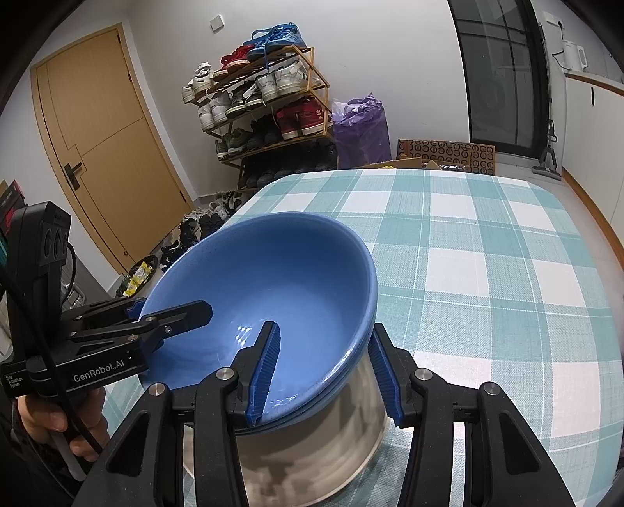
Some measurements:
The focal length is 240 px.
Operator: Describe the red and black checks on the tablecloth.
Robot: The checks are teal and white, not red and black.
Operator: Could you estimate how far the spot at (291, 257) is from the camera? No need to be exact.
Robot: about 0.20 meters
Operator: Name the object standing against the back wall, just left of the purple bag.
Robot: It is a rack filled with shoes.
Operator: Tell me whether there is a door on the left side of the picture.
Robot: Yes, there is.
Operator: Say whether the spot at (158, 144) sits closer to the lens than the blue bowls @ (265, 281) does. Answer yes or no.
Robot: no
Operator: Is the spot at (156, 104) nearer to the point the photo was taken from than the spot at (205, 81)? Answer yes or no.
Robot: no
